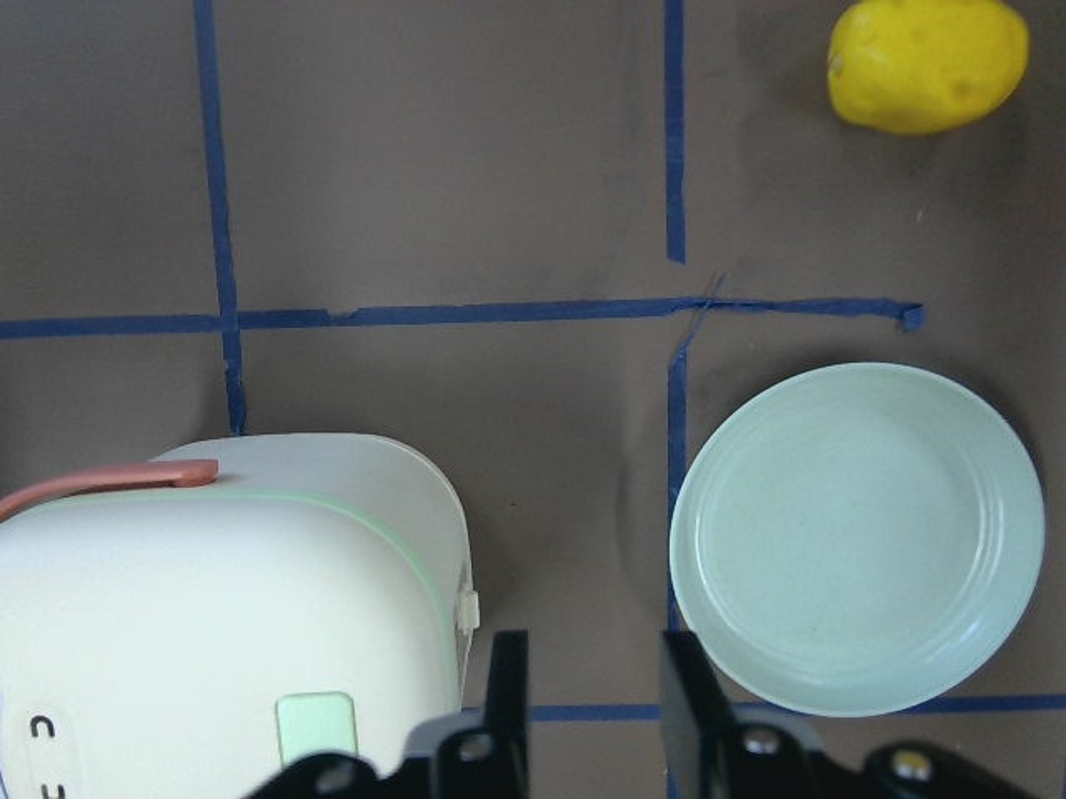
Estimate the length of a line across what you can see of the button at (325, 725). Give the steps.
Physical size: about 2.6 cm
Endpoints: (279, 730), (355, 723)
Size in the image = sqrt((355 - 279)^2 + (730 - 723)^2) = 76 px
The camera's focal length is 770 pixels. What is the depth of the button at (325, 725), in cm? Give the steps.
Distance from the camera = focal length * physical size / size in the image = 770 * 2.6 / 76 = 26.3 cm
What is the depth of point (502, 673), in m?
0.138
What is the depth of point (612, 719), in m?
0.453
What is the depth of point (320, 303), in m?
0.418
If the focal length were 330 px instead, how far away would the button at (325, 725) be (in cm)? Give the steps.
Distance from the camera = focal length * physical size / size in the image = 330 * 2.6 / 76 = 11.3 cm
